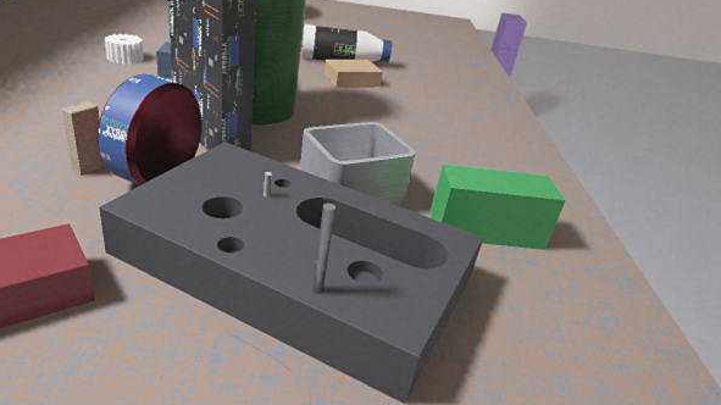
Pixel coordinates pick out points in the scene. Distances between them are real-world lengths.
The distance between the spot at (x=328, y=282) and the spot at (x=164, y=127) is 19.1 cm.
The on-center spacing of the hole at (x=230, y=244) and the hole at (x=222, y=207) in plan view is 4.2 cm.
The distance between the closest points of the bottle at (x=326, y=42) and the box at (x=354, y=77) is 2.7 cm.
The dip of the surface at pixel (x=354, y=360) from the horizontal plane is 90°.
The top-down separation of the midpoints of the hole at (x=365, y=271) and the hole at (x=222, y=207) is 10.7 cm.
